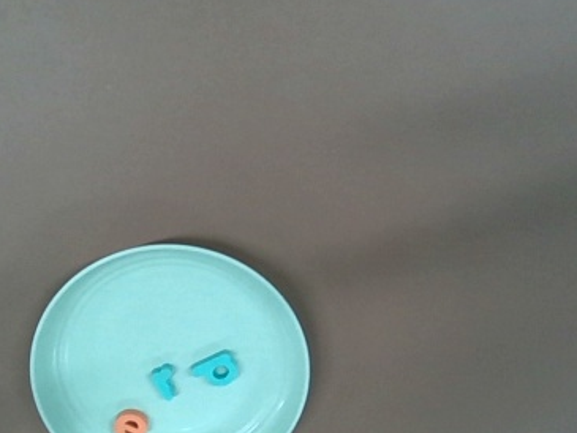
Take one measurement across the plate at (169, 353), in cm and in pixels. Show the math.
Real size ≈ 19.8 cm
Edge pixels: (30, 369), (309, 369)
Size in the image = 309 - 30 = 279 px
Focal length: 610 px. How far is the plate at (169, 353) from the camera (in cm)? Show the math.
Distance = focal length * real size / size in the image = 610 * 19.8 / 279 = 43.3 cm
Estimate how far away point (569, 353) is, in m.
0.467
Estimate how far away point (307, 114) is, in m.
0.406
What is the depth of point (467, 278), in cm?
44.6
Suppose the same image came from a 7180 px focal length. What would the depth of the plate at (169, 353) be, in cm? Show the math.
Distance = focal length * real size / size in the image = 7180 * 19.8 / 279 = 509.5 cm
